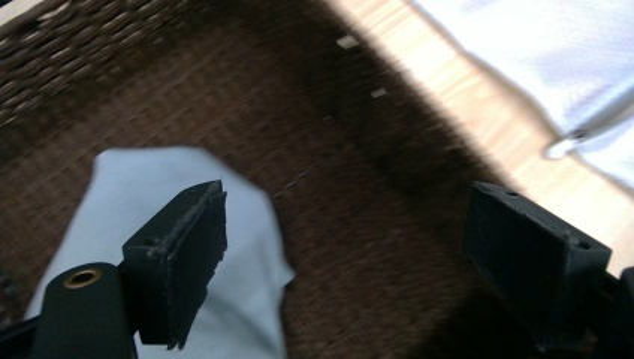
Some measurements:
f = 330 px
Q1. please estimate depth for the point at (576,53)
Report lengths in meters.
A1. 0.274

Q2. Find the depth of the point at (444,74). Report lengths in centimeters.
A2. 27.3

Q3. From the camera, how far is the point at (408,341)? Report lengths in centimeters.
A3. 22.0

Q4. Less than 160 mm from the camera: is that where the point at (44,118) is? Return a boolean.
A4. false

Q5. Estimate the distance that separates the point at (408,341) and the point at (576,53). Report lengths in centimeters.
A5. 27.5

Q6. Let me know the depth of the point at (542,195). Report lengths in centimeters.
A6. 24.5

